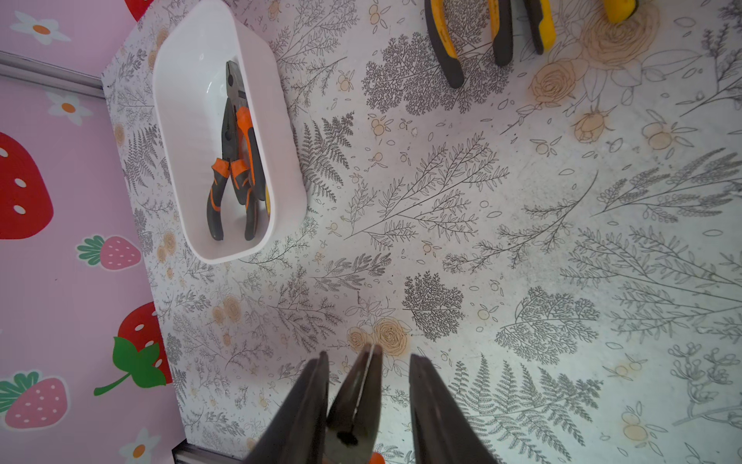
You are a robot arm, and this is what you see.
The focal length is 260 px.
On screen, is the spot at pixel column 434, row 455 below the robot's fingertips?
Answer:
Yes.
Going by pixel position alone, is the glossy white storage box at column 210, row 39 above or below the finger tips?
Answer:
In the 2D image, the glossy white storage box at column 210, row 39 is above the finger tips.
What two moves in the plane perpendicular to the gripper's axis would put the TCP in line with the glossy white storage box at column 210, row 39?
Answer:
The gripper should go 7.5 in left and 5.4 in up.
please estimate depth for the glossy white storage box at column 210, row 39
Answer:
Roughly 12.3 in from the viewpoint.
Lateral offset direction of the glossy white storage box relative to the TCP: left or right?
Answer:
It's left for the glossy white storage box.
